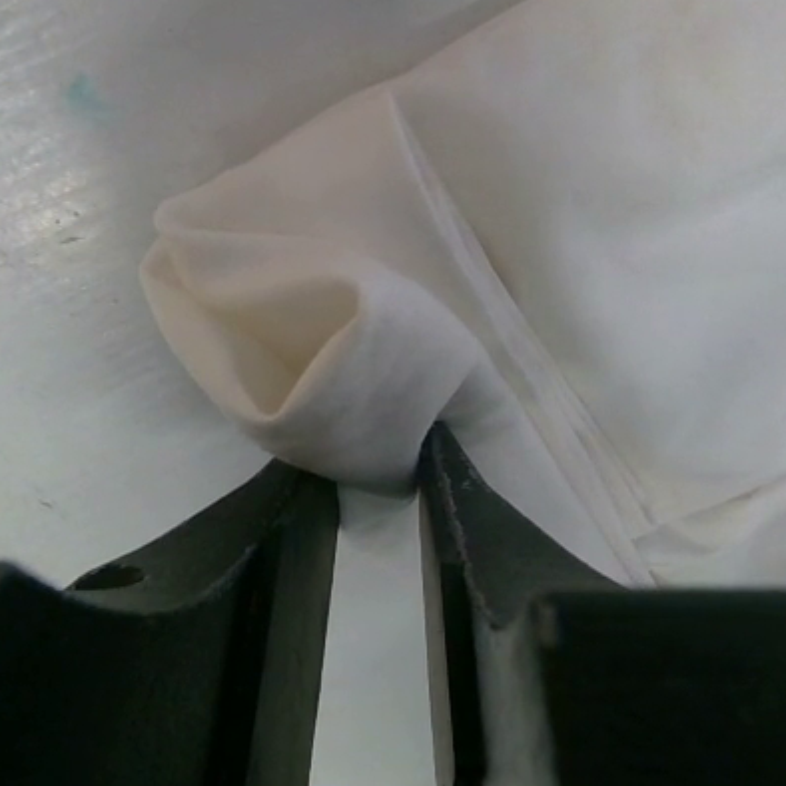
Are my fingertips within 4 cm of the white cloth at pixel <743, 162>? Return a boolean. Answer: false
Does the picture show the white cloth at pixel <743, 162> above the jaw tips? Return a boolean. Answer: true
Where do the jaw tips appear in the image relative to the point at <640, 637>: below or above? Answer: above
